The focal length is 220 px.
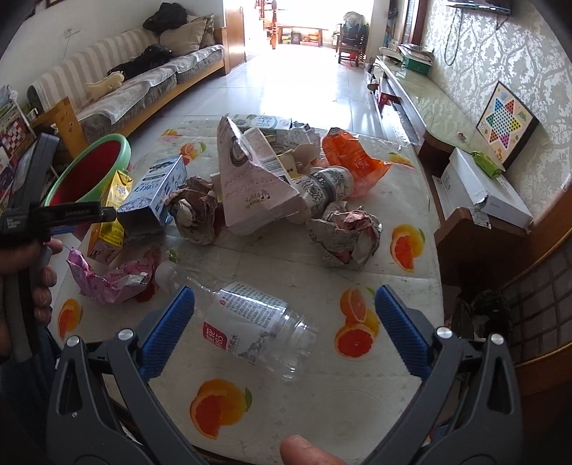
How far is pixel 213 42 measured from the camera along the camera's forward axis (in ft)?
5.140

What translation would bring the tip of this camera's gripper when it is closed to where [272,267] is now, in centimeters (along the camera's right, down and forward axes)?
(-1.5, 1.1, 11.2)

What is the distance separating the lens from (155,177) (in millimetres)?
248

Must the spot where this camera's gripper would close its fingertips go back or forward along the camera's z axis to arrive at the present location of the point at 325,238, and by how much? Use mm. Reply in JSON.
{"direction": "forward", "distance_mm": 94}

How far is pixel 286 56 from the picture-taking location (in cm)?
257.9

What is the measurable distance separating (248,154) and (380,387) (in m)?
0.283

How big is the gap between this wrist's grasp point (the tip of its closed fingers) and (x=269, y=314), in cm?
4.5

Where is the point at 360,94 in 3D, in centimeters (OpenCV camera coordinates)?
(69.5, -119.6, 168.7)

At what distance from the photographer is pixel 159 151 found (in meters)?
0.372

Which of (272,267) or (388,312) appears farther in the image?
(272,267)

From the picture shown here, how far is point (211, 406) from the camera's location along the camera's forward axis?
148mm

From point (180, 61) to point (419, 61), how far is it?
6.075 ft

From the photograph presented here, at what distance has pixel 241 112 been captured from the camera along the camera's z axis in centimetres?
135.9

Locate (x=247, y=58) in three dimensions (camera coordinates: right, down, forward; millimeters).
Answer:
(-505, -2267, 2364)

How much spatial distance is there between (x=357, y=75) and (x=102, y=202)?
9.309 feet

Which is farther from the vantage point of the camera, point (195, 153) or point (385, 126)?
point (385, 126)

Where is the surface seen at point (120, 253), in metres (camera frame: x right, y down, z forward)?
(-0.227, 0.040, 0.240)

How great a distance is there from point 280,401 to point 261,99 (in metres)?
1.744

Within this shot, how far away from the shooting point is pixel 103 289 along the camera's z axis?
17.2 centimetres

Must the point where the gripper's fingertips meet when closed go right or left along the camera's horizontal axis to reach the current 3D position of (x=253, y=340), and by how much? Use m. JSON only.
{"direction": "left", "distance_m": 0.024}

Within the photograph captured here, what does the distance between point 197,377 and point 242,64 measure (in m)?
3.045

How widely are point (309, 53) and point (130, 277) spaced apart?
390.4cm

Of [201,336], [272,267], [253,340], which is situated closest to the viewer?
[253,340]

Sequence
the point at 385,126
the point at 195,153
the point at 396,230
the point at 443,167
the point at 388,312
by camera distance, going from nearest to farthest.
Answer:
the point at 388,312
the point at 396,230
the point at 195,153
the point at 443,167
the point at 385,126

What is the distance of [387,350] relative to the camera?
0.183m

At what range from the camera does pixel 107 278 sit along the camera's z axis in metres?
0.184
